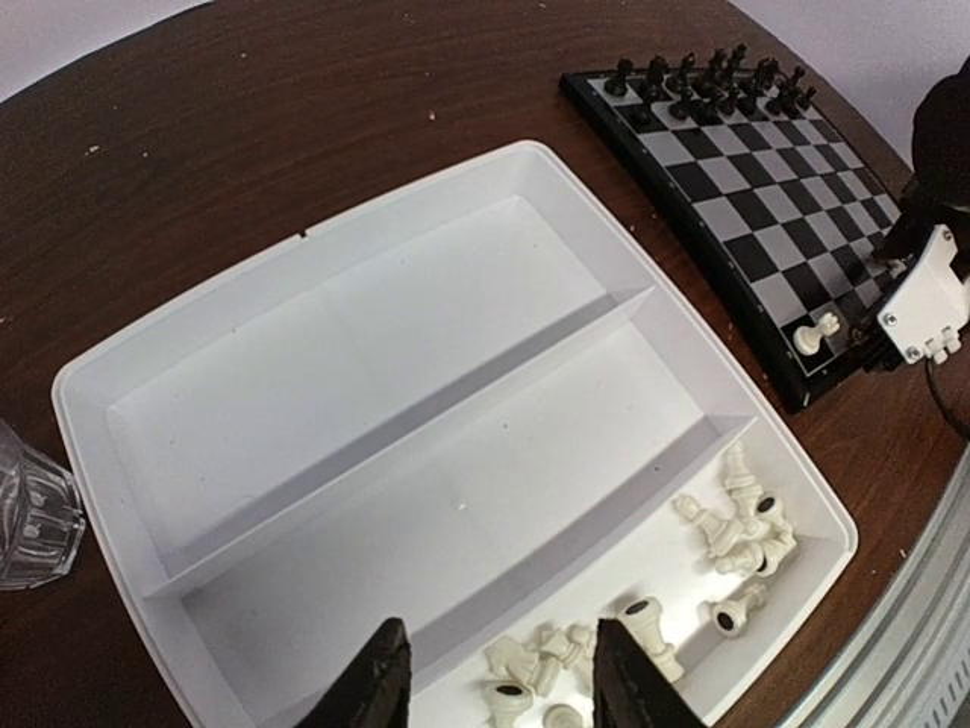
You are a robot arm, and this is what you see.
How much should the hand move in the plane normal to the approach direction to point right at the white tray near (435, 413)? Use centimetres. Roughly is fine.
left 3cm, down 2cm
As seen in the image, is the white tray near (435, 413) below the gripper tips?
no
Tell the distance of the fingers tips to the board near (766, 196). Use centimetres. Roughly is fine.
34cm
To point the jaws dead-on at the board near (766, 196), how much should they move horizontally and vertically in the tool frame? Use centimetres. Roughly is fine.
right 18cm, up 8cm
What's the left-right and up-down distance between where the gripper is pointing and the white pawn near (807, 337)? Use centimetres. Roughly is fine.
right 17cm, up 0cm
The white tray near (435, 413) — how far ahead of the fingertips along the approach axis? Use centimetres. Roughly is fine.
14cm
